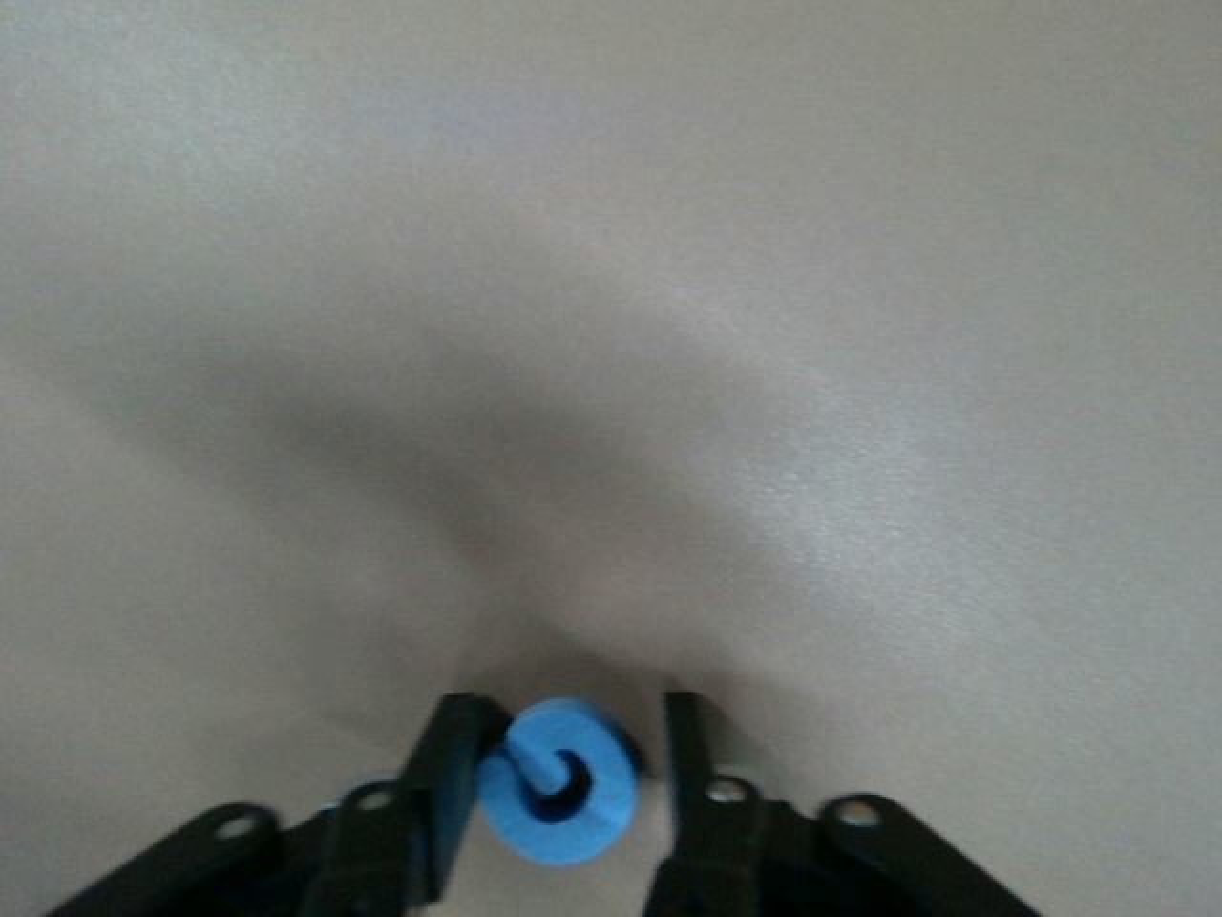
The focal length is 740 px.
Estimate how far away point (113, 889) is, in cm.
9.5
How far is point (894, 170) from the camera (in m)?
0.144
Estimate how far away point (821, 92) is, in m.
0.144
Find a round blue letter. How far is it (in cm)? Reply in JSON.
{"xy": [558, 780], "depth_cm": 14.5}
